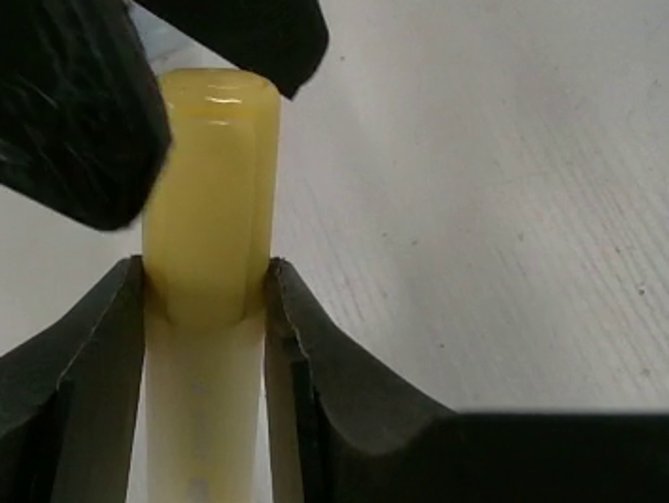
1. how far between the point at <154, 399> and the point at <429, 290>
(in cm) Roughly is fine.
Approximately 13 cm.
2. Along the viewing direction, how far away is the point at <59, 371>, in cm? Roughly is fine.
Approximately 9 cm.
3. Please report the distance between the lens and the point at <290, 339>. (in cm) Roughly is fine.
Approximately 10 cm.
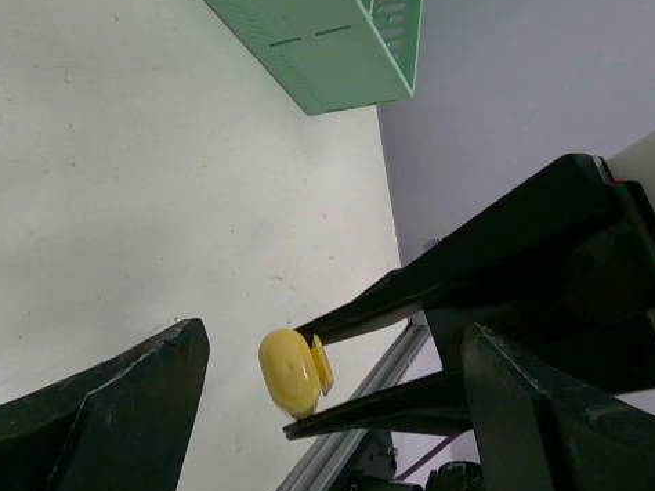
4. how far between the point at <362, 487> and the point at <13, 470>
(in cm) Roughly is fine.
Approximately 44 cm.
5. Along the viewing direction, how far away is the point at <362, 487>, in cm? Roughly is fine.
Approximately 46 cm.
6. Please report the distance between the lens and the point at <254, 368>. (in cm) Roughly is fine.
Approximately 37 cm.
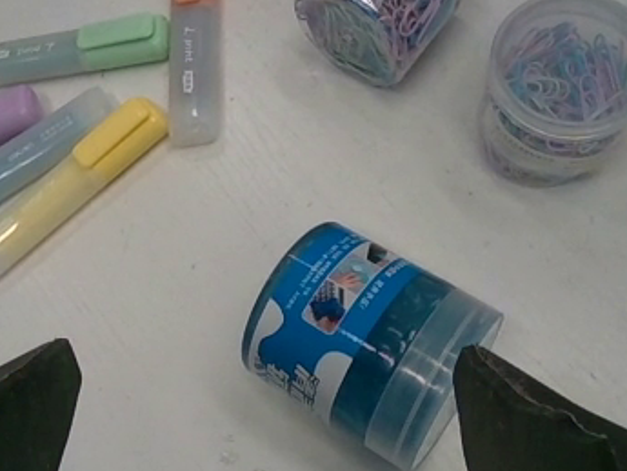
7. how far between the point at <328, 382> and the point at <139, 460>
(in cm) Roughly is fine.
Approximately 11 cm.
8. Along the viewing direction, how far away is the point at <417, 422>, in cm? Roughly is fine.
Approximately 22 cm.
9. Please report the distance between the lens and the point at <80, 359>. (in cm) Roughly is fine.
Approximately 31 cm.
